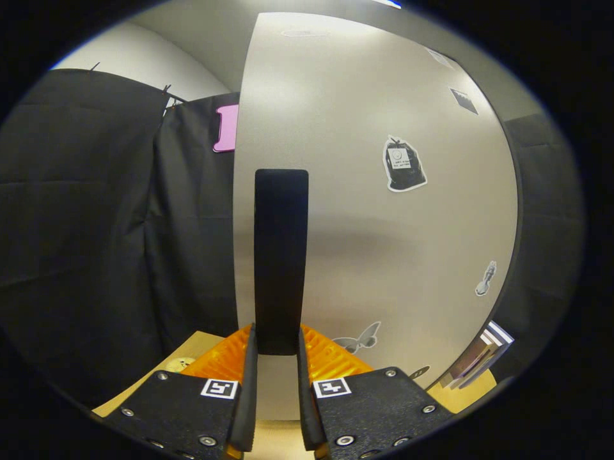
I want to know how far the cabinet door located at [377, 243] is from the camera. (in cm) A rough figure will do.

17 cm

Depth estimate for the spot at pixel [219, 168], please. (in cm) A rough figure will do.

77 cm

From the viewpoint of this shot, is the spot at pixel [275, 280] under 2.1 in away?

no

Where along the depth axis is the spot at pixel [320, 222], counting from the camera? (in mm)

166 mm

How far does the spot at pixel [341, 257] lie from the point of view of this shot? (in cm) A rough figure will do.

17 cm

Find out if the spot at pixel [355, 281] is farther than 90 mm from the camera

yes

